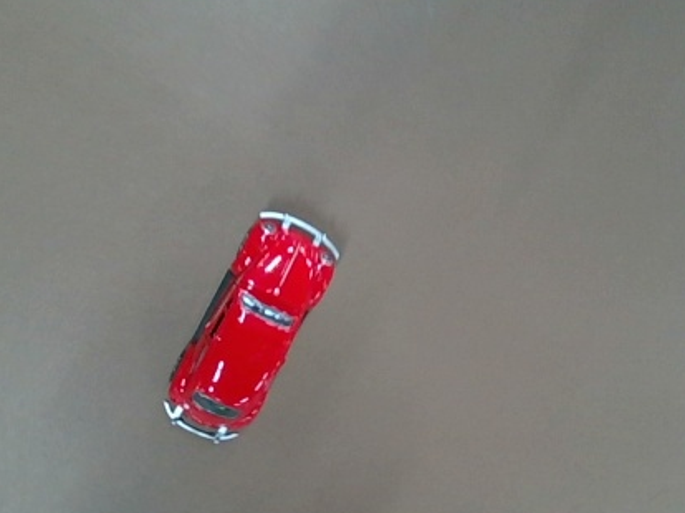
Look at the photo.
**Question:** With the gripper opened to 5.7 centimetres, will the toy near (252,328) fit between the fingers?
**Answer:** yes

